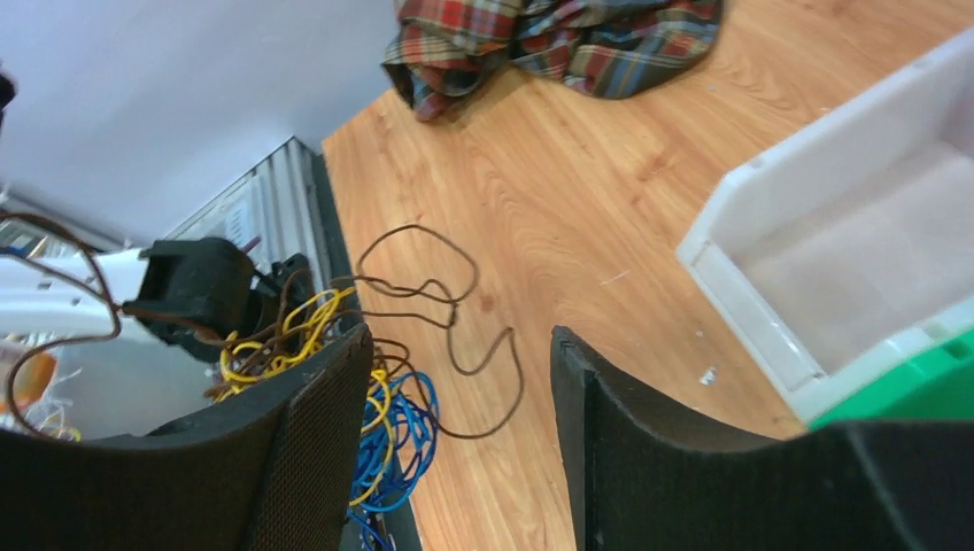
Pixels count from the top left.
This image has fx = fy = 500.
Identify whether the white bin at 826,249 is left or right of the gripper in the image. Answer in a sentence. To grasp the white bin at 826,249, the jaws have to slide right.
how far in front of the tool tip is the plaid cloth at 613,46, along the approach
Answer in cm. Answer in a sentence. Along the gripper's pointing direction, the plaid cloth at 613,46 lies ahead of the fingertips by 34.9 centimeters.
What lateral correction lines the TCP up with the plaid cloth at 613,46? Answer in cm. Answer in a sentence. Measured sideways from the fingers, the position of the plaid cloth at 613,46 is 12.0 centimeters right.
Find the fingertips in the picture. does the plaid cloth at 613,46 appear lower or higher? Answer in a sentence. The plaid cloth at 613,46 is higher in the picture.
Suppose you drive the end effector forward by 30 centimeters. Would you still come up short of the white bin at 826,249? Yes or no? no
